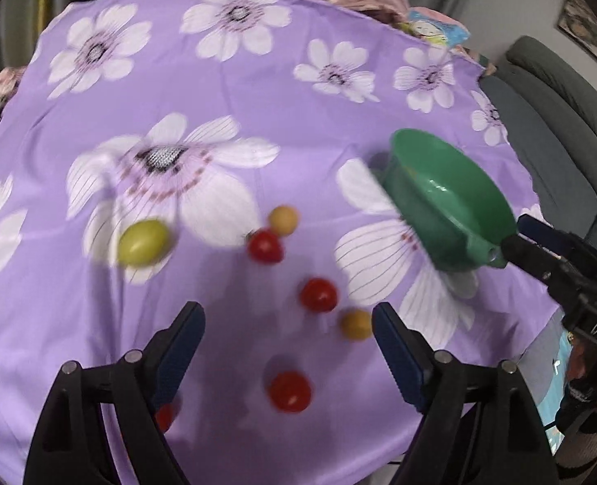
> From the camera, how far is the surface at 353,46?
19.9 inches
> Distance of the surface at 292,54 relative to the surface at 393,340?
24.4 inches
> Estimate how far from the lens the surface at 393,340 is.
3.4 inches
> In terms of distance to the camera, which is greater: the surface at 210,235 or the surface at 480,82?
the surface at 480,82
